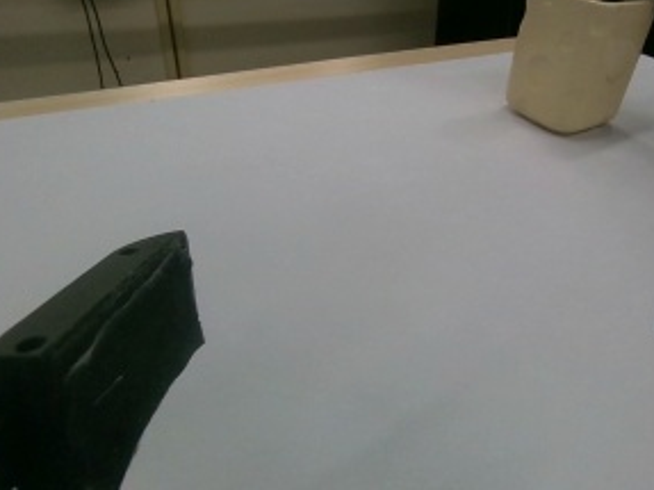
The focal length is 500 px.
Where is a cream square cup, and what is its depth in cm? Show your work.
Position in the image: (582, 39)
Endpoints: (515, 41), (632, 71)
Size in pixels = sqrt((632 - 515)^2 + (71 - 41)^2) = 121 px
True size: about 9.7 cm
Distance = focal length * true size / size in pixels = 500 * 9.7 / 121 = 40.1 cm
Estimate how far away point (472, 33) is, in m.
1.324
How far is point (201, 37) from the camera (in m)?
1.460
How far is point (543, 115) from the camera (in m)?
0.420
